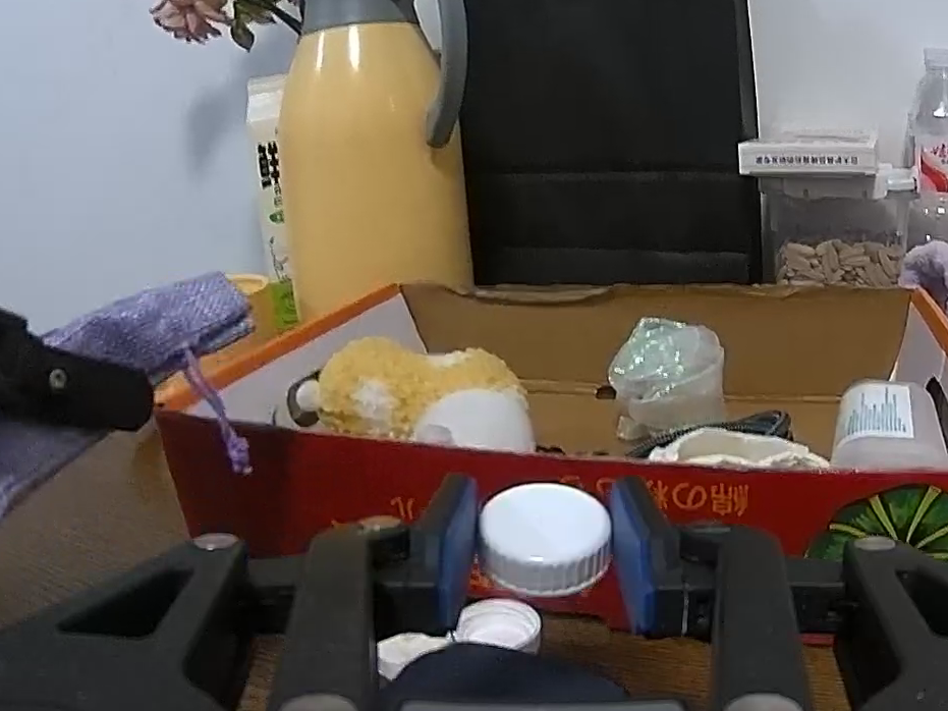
hey, quick one: if someone slid the white cap @ 545,537 over to the yellow plush toy, would it be getting closer to the camera or farther from it?
=> farther
Does the width of the white cap @ 545,537 fall short of 0.4 in?
=> Nope.
which direction does the yellow plush toy need to be dragged to reach the white cap @ 545,537, right or left?
=> right
